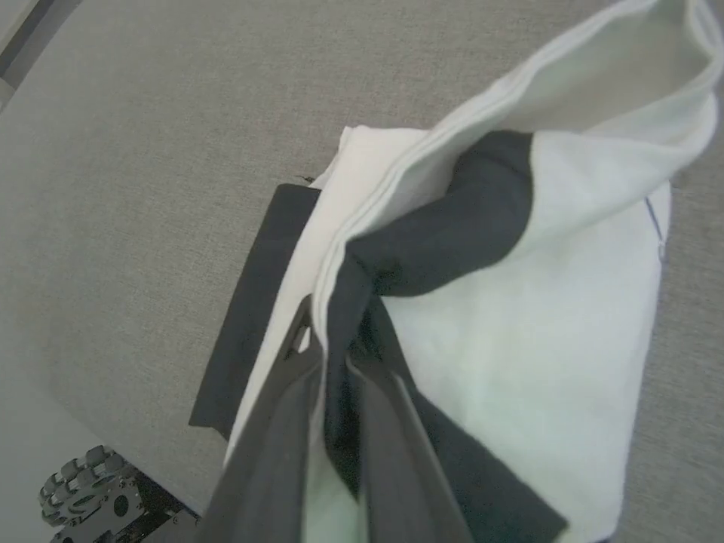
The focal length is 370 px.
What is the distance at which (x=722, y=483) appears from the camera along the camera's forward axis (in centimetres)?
14.0

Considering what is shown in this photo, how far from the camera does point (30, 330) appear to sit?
29.0 centimetres

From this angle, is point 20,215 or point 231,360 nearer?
point 231,360

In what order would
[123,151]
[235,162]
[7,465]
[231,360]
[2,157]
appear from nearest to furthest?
[231,360], [235,162], [123,151], [2,157], [7,465]

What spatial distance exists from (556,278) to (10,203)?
0.495 m

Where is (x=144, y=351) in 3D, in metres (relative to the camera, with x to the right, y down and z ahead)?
(-0.151, 0.056, 0.241)

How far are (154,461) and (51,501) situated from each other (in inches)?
13.73

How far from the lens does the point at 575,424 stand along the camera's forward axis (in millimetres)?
145

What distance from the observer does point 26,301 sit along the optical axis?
0.299 m

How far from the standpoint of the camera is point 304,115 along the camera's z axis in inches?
9.82

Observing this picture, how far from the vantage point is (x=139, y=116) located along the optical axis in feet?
1.022

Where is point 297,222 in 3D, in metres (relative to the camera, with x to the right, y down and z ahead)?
(-0.037, -0.028, 0.211)

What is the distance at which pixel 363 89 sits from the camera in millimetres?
243

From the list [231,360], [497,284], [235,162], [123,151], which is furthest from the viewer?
[123,151]

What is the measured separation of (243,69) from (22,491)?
3.278ft

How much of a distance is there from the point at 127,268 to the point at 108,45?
318mm

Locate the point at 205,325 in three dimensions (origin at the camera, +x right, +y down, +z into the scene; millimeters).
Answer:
(-100, 35, 227)

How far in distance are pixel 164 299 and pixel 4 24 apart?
1.992 meters

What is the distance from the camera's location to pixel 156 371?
235mm

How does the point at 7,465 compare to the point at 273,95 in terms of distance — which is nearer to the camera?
the point at 273,95

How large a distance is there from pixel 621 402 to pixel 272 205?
0.634 feet

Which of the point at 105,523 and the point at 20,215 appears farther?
the point at 105,523

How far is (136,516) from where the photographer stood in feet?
1.347
